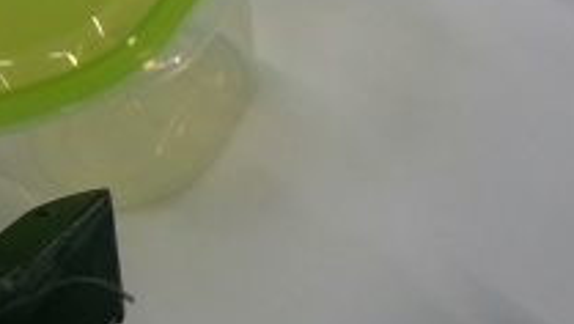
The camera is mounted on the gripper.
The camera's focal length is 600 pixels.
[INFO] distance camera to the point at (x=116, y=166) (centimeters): 18
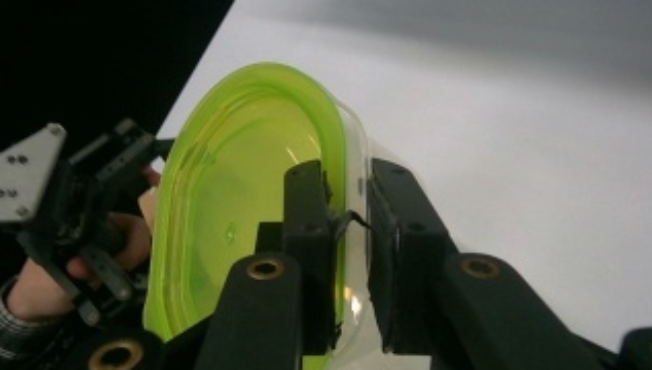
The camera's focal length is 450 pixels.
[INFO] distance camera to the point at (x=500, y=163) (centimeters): 20
